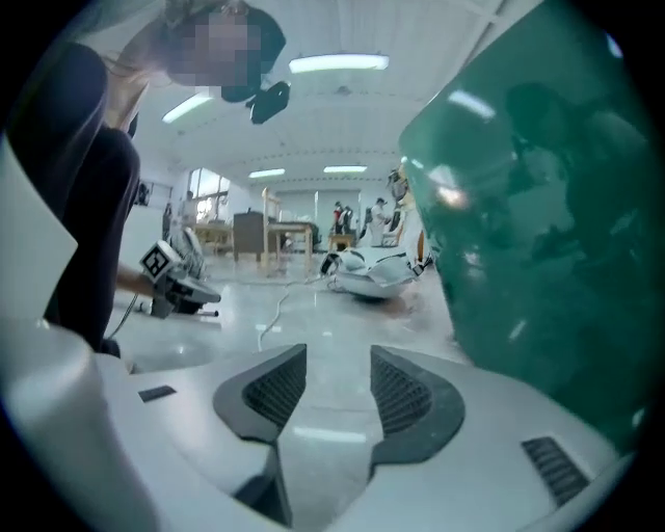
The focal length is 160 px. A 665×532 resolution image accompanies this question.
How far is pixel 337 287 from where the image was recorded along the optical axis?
89.7cm

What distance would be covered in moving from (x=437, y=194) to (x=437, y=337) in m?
0.38

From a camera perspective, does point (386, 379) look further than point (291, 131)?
No

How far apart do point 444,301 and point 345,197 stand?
4638 millimetres

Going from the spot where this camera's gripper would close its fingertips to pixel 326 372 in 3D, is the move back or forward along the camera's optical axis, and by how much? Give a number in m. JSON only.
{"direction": "forward", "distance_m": 0.166}

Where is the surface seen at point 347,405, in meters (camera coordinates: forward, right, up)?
(0.199, 0.021, -0.219)

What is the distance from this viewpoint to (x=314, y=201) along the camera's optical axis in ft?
15.07

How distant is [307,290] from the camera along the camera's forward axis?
83.2cm

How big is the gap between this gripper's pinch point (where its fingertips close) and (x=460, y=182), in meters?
0.33

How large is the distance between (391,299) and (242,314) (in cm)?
63.0

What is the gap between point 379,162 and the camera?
12.946ft

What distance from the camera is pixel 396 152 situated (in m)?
3.59

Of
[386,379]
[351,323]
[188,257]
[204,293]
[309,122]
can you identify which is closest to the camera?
[386,379]

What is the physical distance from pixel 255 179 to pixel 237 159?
2.586ft

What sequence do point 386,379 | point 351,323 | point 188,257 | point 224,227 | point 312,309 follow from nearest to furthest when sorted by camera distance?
1. point 386,379
2. point 351,323
3. point 312,309
4. point 188,257
5. point 224,227

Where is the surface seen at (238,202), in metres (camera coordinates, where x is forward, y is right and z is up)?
(4.253, -2.973, 2.010)

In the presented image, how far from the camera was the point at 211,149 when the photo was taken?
2812 mm

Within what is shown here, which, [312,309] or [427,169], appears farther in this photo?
[312,309]

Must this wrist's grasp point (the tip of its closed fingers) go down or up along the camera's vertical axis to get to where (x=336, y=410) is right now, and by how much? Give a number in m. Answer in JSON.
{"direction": "down", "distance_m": 0.166}

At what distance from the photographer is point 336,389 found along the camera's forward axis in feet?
0.76

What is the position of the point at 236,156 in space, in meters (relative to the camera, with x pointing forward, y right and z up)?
(3.432, -2.721, 3.077)

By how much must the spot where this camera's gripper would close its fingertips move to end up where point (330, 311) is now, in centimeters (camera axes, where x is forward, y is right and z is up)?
(46.8, -0.4, -11.4)

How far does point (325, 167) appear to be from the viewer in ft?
13.46

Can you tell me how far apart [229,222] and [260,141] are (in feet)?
7.08

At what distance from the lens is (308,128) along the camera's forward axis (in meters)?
2.73

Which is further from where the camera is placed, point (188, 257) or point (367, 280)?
point (188, 257)

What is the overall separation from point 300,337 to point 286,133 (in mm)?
4150
